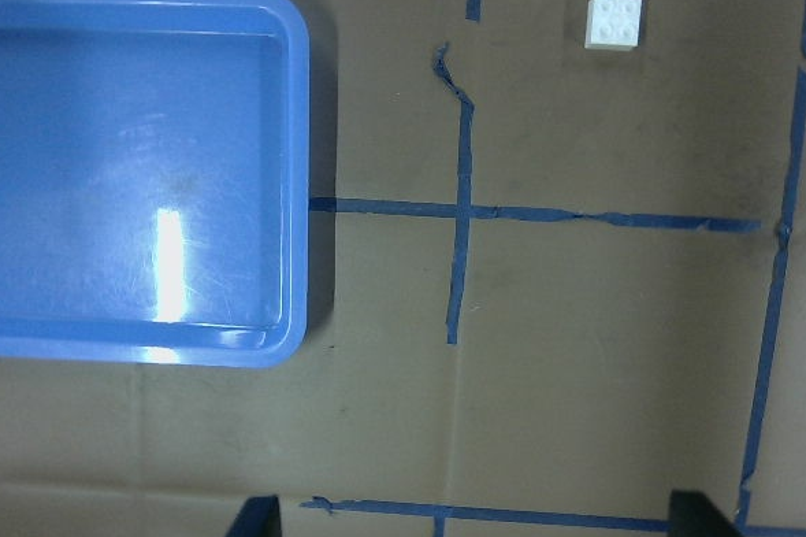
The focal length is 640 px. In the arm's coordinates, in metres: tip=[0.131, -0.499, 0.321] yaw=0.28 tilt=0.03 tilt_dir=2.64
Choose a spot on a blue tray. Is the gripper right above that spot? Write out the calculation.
Blue tray: at (145, 106)
Where the gripper would land: (451, 316)
Offset right in the picture ≈ -0.221 m
Offset up in the picture ≈ 0.161 m
Picture right, in the arm's axes = (cos(yaw), sin(yaw)) = (cos(0.28), sin(0.28)) = (0.961, 0.276)
Picture up, in the arm's axes = (-sin(yaw), cos(yaw)) = (-0.276, 0.961)
Move = offset right × picture right + offset up × picture up = -0.221 × (0.961, 0.276) + 0.161 × (-0.276, 0.961) = (-0.257, 0.094) m
Target = tip + move = (0.131, -0.499) + (-0.257, 0.094) = (-0.126, -0.405) m
Distance to move = √((-0.257)² + 0.094²) = 0.274 m
Lined up (within 0.02 m)? 0.274 ≥ 0.02, so no
